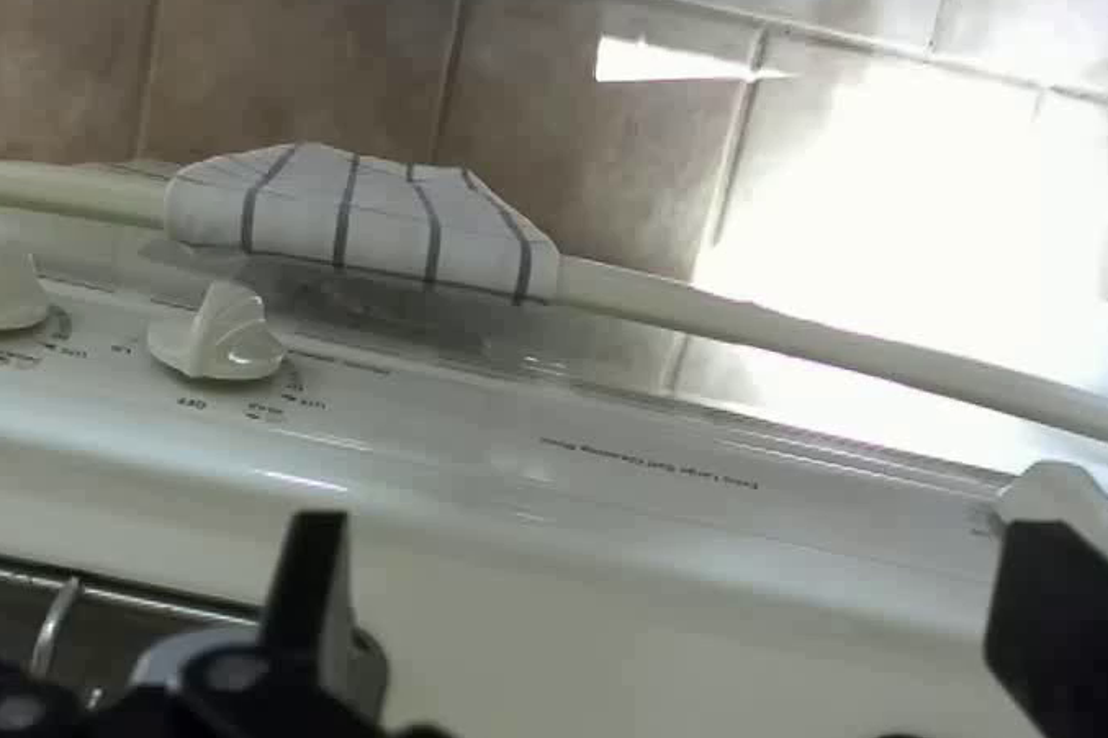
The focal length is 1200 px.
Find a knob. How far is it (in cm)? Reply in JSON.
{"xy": [216, 344], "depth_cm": 46.5}
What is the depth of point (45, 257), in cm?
56.6
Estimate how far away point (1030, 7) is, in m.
1.25
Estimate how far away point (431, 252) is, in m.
0.51
